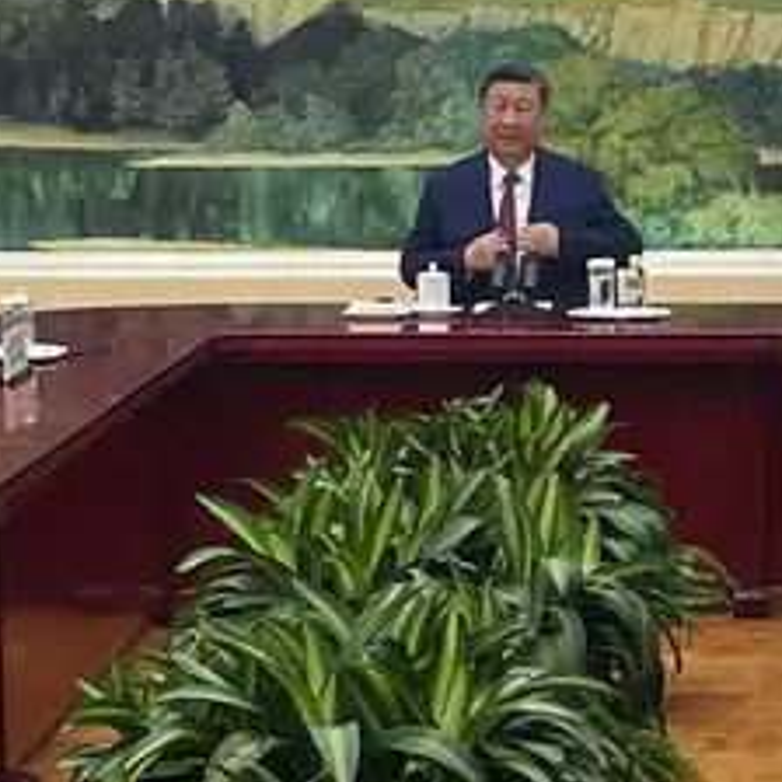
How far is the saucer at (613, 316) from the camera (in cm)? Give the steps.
Endpoints: (566, 316), (672, 314)
Real size ≈ 26.0 cm
Size in the image = √((672 − 566)² + (316 − 314)²) = 106 px
Focal length ≈ 2570 px
Depth = focal length × real size ÷ size in the image = 2570 × 26.0 ÷ 106 = 630.4 cm
